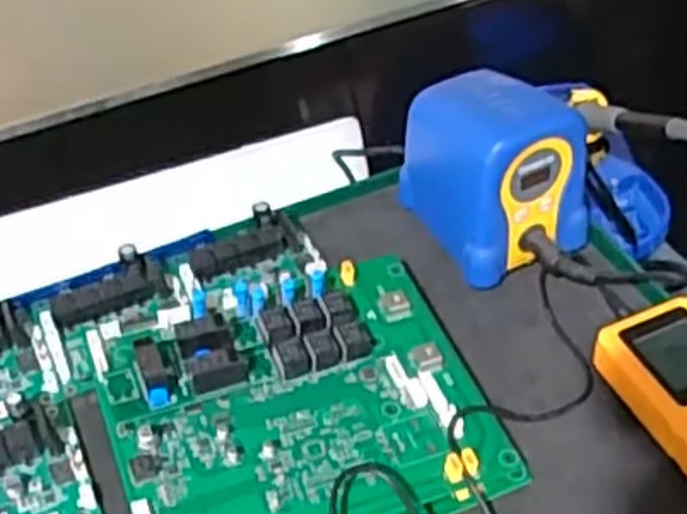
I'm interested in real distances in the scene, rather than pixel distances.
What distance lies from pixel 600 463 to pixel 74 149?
2.014ft

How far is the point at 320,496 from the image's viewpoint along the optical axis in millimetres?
492

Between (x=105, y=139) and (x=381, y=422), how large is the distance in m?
0.528

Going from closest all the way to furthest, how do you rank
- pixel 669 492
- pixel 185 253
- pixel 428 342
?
pixel 669 492, pixel 428 342, pixel 185 253

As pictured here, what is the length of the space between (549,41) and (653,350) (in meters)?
0.895

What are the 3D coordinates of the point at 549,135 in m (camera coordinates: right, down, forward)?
(0.123, -0.072, 0.572)

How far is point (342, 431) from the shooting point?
51.9 centimetres

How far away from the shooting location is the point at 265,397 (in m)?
0.533

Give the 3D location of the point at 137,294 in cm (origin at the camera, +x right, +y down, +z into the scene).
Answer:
(-13.5, 2.5, 62.6)

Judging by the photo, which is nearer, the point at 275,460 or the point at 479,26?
the point at 275,460

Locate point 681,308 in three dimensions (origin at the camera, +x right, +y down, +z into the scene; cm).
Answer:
(20.0, 3.0, 56.1)

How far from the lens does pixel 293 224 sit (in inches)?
26.25

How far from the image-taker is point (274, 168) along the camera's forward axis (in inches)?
43.93

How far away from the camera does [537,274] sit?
0.623 m

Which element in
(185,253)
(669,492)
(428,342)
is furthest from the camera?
(185,253)

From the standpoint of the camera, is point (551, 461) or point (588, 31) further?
point (588, 31)

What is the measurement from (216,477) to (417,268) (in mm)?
217

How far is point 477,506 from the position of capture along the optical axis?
49.8 cm

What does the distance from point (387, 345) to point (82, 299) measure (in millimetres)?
206

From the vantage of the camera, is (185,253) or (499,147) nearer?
(499,147)

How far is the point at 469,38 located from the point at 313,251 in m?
0.833

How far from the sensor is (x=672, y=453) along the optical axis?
0.510 metres

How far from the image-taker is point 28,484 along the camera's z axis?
0.532 meters
